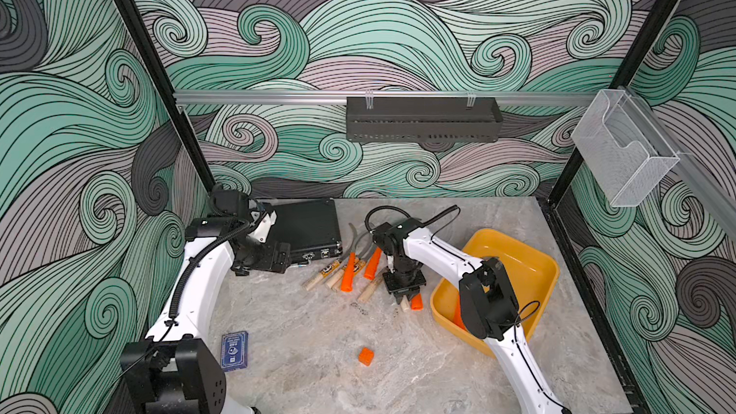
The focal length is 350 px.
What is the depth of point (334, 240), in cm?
104.1
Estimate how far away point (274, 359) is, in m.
0.882
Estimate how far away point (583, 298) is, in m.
0.995
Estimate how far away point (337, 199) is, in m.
1.259
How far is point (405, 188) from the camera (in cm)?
124.3
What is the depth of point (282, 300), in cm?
99.3
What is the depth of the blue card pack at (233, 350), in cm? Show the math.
Edges: (233, 330), (233, 371)
Real size ≈ 10.0 cm
Apparent size = 371 - 330 = 41 px
Distance from the camera = focal length × real size / apparent size = 350 × 10.0 / 41 = 85.4 cm
